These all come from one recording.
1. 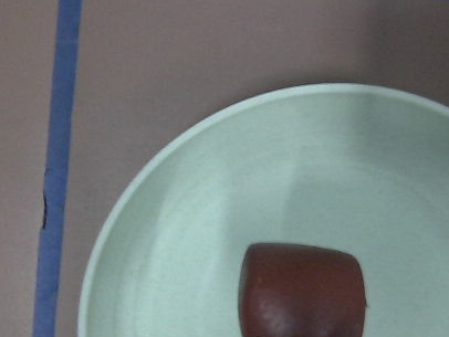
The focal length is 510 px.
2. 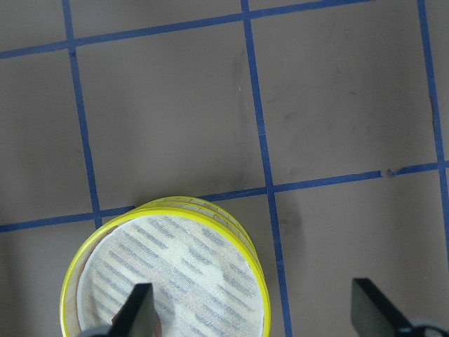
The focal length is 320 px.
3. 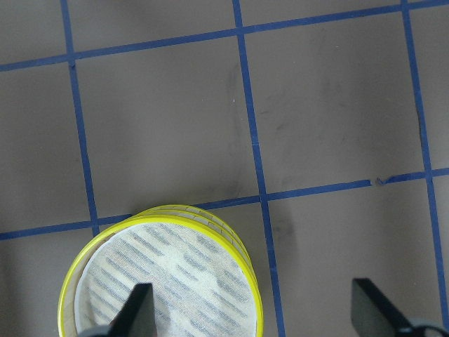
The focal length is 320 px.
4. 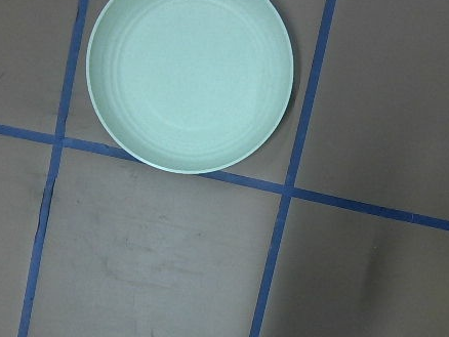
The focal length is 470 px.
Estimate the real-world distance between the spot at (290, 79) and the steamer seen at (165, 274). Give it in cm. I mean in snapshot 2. 30 centimetres.
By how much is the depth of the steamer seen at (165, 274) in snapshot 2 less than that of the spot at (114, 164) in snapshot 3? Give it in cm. 9 centimetres.
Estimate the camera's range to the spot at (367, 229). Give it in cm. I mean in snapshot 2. 45 centimetres.
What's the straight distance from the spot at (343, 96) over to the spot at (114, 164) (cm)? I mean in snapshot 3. 34 centimetres.
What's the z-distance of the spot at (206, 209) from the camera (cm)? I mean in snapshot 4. 50 centimetres.
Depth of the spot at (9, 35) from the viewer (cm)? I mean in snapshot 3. 46 centimetres.
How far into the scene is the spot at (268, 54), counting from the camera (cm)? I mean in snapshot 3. 46 centimetres.
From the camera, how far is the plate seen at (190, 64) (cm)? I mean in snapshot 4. 49 centimetres.
